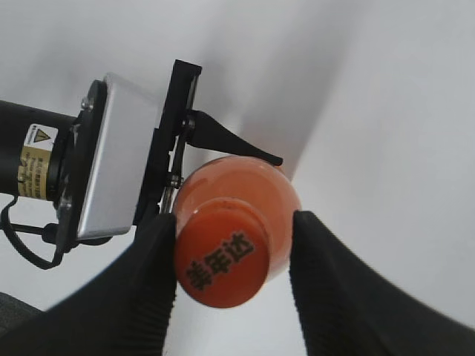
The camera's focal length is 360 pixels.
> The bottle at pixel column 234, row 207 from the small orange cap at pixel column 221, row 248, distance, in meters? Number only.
0.013
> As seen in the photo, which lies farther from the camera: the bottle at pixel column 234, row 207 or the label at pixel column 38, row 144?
label
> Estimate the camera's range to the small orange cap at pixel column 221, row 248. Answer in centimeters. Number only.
10.8
